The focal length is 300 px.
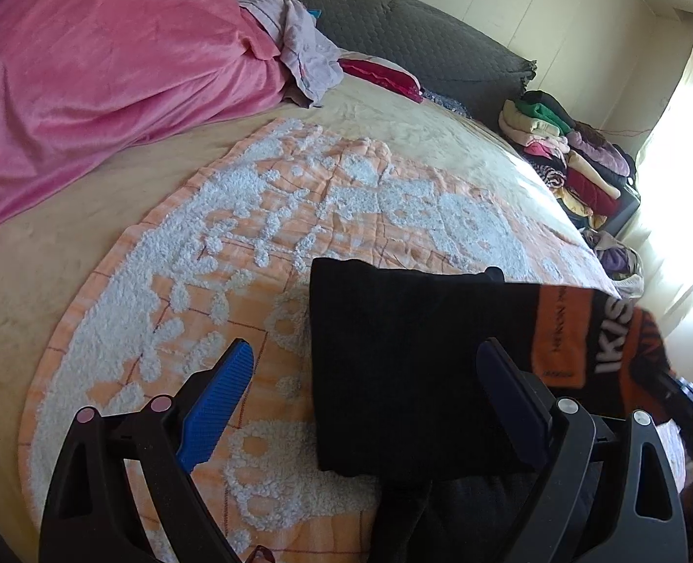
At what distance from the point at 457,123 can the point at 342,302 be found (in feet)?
4.377

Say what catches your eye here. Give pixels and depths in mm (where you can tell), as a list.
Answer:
- sleeve (583,338)
- pink blanket (95,70)
- orange-and-white tufted bedspread (207,270): 227 mm

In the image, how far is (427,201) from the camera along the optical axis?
457 mm

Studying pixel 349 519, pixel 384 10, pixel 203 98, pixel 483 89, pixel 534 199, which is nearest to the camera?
pixel 349 519

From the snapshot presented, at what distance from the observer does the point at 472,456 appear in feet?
0.473

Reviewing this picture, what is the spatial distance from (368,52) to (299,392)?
1954 millimetres

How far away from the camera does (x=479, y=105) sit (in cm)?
160.6

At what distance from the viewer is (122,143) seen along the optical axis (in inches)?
10.48

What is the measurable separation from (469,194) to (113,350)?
616 mm

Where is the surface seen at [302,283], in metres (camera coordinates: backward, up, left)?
(-0.254, -0.002, 0.037)

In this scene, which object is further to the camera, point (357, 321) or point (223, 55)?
point (223, 55)

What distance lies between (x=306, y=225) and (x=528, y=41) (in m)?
2.416

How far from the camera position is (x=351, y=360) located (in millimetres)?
182

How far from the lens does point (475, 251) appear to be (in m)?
0.405

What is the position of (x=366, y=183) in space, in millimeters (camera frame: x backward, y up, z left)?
(-426, 143, -29)

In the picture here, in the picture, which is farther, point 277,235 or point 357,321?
point 277,235

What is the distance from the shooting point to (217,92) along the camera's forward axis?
0.385 m

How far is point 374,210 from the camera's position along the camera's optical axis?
0.385 metres
